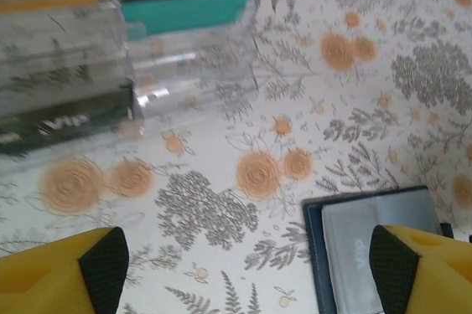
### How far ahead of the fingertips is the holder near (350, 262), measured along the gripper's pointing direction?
Approx. 13 centimeters

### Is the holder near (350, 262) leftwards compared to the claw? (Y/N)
N

